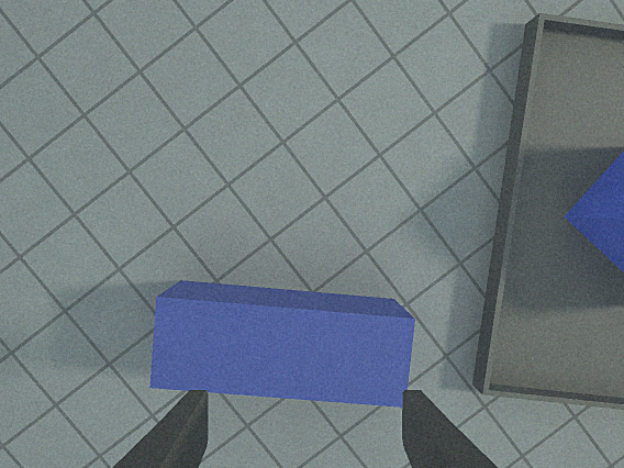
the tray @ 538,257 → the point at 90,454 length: 0.23 m
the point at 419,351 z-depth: 0.19 m
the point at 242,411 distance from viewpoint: 0.19 m
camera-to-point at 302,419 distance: 0.19 m
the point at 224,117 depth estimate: 0.18 m
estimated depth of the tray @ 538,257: 0.19 m
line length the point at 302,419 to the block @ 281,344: 0.06 m
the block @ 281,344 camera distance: 0.15 m
